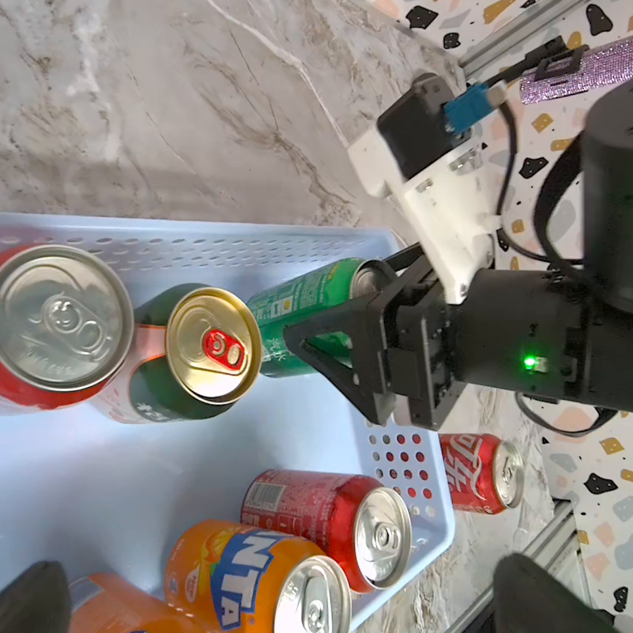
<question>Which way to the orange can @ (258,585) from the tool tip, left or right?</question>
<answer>left</answer>
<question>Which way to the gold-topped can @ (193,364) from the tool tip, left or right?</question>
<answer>left</answer>
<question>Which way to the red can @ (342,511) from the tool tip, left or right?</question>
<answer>right</answer>
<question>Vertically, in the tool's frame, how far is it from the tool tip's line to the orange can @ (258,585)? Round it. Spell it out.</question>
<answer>twelve centimetres down</answer>
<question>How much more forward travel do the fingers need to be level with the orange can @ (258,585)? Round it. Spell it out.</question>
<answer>eight centimetres</answer>
